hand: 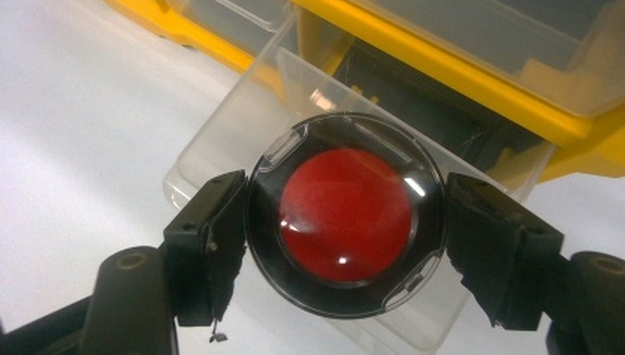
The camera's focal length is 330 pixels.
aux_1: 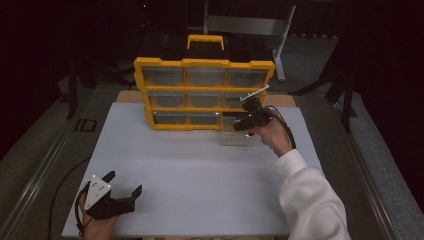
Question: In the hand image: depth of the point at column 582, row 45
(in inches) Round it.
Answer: 4

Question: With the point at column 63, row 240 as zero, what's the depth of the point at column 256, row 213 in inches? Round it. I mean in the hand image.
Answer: -5

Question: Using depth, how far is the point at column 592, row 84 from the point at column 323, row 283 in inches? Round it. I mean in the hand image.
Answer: 4

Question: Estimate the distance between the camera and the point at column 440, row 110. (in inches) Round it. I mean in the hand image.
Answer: 9

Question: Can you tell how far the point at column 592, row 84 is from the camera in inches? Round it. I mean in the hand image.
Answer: 4

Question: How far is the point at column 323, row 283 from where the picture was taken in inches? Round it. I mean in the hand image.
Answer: 3

